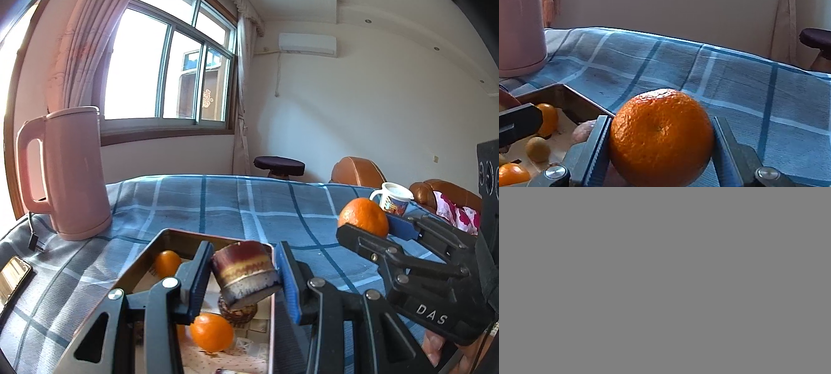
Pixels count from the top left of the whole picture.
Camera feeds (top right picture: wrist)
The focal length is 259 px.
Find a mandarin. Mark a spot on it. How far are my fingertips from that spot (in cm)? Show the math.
Where the fingertips would meet: at (661, 126), depth ≈ 12.9 cm
Mandarin: at (660, 139), depth ≈ 9.4 cm
Ahead = object depth − fingertip depth = 9.4 − 12.9 = -3.5 cm
Right of the fingertips ≈ -0.1 cm
Down from the fingertips ≈ -0.5 cm
Distance = √(ahead² + right² + down²) = √((-3.5)² + (-0.1)² + (-0.5)²) = 3.5 cm
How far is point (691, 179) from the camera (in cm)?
9.5
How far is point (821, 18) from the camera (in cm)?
209.9
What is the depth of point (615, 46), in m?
0.467
